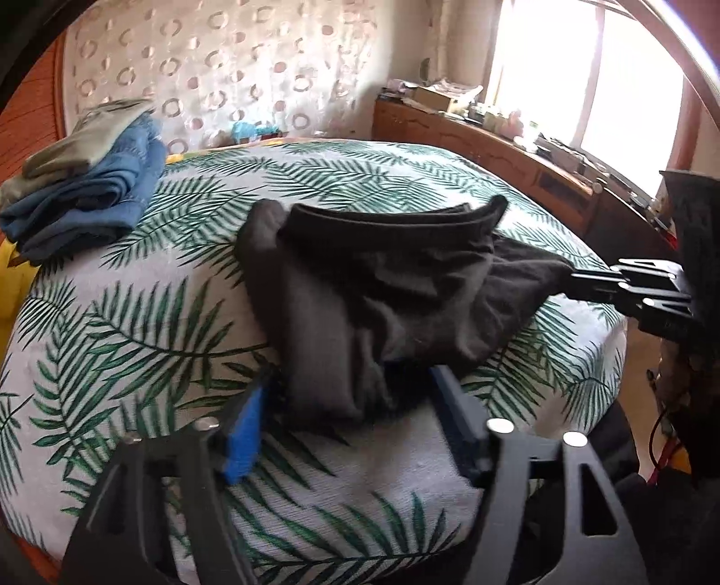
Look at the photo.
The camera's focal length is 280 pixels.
Ranking the palm-leaf bed cover at (x=135, y=338) and the cluttered wooden cabinet at (x=495, y=149) by distance from the camera, which comes out farther?
The cluttered wooden cabinet.
Of the point at (x=460, y=84) and the point at (x=480, y=312), is the latter farther from the camera?
Nope
camera to the point at (x=526, y=299) distance pls
A rough figure will do.
Roughly 14 centimeters.
Depth to the point at (x=200, y=433), please. A rough figure will do.
Estimated at 7 centimeters.
